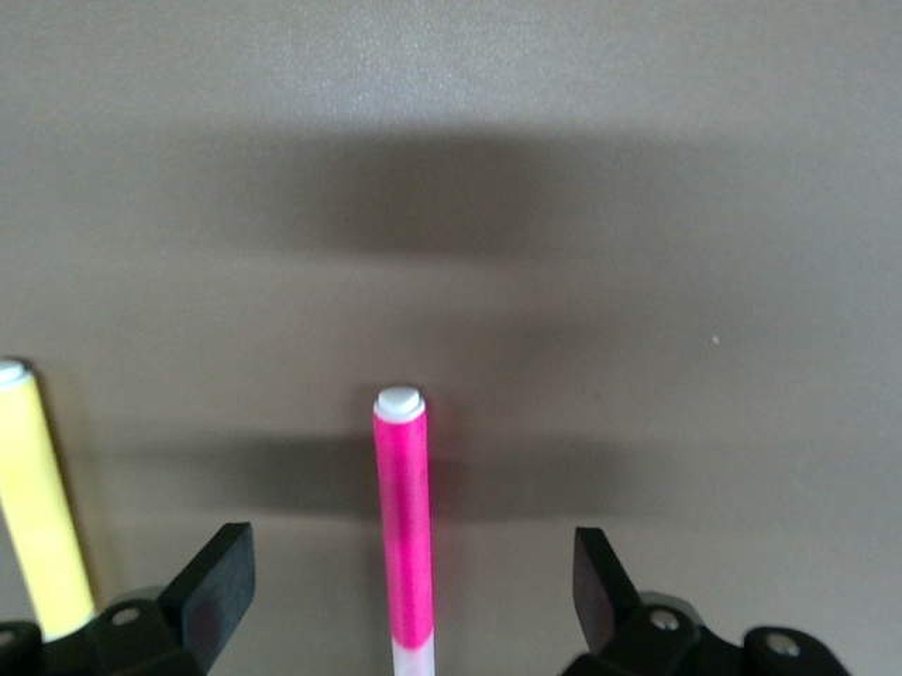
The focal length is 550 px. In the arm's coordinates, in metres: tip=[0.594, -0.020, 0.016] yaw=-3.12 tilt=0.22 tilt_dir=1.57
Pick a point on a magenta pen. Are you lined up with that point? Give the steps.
Magenta pen: pixel (403, 521)
Going straight down, the gripper lands at: (420, 512)
Gap right in the image: about -0.005 m
Gap up in the image: about -0.003 m
Image right, in the arm's axes = (cos(yaw), sin(yaw)) = (cos(-3.12), sin(-3.12)) = (-1.000, -0.022)
Image up, in the arm's axes = (-sin(yaw), cos(yaw)) = (0.022, -1.000)
Move = gap right * image right + gap up * image up = -0.005 * (-1.000, -0.022) + (-0.003) * (0.022, -1.000) = (0.005, 0.003) m
Goal = tip + move = (0.594, -0.020) + (0.005, 0.003) = (0.599, -0.017) m
Length of the move = sqrt(0.005^2 + 0.003^2) = 0.006 m
Lined up (within 0.02 m)? 0.006 < 0.02, so yes
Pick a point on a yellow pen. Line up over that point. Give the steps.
Yellow pen: pixel (38, 507)
Going straight down, the gripper lands at: (420, 512)
Gap right in the image: about -0.123 m
Gap up in the image: about 0.005 m
Image right, in the arm's axes = (cos(yaw), sin(yaw)) = (cos(-3.12), sin(-3.12)) = (-1.000, -0.022)
Image up, in the arm's axes = (-sin(yaw), cos(yaw)) = (0.022, -1.000)
Move = gap right * image right + gap up * image up = -0.123 * (-1.000, -0.022) + 0.005 * (0.022, -1.000) = (0.123, -0.002) m
Goal = tip + move = (0.594, -0.020) + (0.123, -0.002) = (0.717, -0.022) m
Length of the move = sqrt(0.123^2 + (-0.002)^2) = 0.123 m
Lined up to begin with (within 0.02 m)? 0.123 >= 0.02, so no
